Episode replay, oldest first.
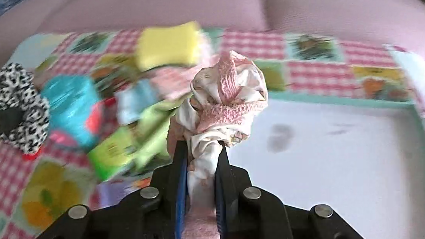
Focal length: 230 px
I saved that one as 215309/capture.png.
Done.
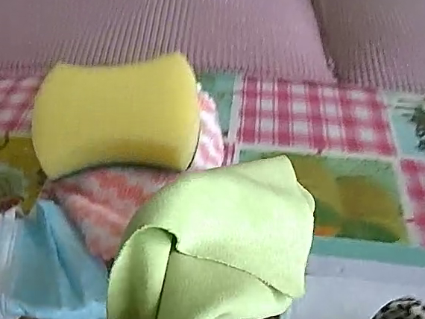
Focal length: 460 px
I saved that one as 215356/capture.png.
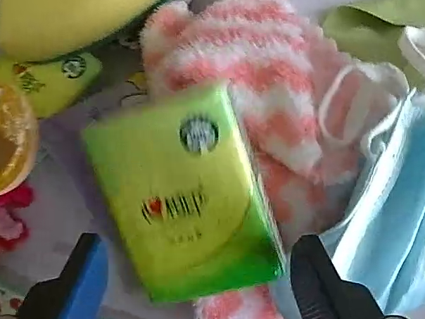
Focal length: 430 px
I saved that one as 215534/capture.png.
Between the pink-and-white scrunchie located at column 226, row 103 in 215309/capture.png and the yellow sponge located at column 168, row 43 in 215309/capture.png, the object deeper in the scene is the yellow sponge.
